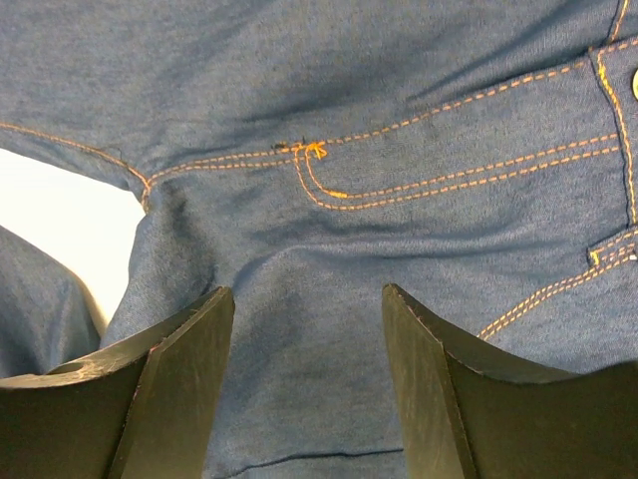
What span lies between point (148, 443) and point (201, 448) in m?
0.04

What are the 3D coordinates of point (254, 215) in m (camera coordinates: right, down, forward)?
(-0.040, -0.017, 0.241)

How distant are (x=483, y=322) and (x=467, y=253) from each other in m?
0.04

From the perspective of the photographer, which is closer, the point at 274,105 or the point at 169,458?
the point at 169,458

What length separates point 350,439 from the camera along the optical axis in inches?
9.37

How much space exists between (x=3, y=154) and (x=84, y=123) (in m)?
0.08

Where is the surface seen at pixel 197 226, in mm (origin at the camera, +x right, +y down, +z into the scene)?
(-78, -10, 251)

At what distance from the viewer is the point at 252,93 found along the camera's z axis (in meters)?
0.23

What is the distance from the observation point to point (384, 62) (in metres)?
0.21

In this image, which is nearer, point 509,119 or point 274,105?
point 509,119

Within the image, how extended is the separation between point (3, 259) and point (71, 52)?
0.16 meters

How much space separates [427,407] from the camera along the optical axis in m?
0.09

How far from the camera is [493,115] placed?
8.00 inches

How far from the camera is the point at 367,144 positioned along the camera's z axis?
0.723 ft

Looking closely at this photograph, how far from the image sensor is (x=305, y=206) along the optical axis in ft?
0.76

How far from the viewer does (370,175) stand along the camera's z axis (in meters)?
0.22

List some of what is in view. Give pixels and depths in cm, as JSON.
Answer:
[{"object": "cloth", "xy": [349, 91], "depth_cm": 22.0}]

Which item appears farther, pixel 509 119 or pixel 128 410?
pixel 509 119
